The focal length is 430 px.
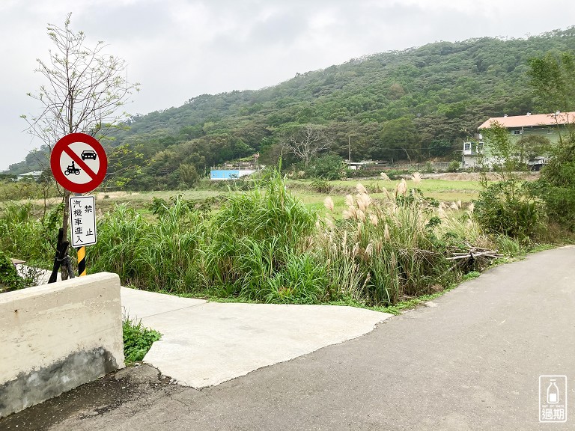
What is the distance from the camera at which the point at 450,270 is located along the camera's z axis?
755 centimetres

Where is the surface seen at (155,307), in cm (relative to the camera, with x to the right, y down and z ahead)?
(-173, 120, 562)

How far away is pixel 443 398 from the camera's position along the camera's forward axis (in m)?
3.14

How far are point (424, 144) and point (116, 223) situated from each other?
53.9m

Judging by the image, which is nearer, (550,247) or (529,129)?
(550,247)

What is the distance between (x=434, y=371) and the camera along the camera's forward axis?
142 inches

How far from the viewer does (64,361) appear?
3.20 meters

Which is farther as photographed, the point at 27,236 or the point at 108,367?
the point at 27,236

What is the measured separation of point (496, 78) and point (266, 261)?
80.1 m

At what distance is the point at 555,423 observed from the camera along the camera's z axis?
9.23 ft

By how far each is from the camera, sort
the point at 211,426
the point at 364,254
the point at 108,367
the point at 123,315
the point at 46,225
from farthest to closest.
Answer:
1. the point at 46,225
2. the point at 364,254
3. the point at 123,315
4. the point at 108,367
5. the point at 211,426

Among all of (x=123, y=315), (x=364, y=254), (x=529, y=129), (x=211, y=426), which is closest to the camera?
(x=211, y=426)

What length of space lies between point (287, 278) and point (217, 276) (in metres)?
1.23

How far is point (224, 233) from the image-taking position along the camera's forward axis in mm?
6797

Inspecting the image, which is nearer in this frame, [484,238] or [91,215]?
[91,215]

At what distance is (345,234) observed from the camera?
21.9ft

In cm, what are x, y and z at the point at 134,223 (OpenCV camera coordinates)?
(-298, 15, 834)

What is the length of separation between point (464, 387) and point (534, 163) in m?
19.3

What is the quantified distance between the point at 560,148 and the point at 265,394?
44.7 feet

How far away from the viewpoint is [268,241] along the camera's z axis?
6516mm

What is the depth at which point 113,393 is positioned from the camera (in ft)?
10.6

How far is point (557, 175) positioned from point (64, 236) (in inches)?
530

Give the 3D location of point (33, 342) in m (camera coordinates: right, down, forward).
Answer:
(-1.78, 0.89, 3.01)
